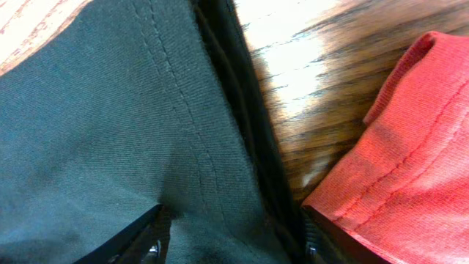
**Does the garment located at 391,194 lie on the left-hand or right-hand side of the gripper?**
Right.

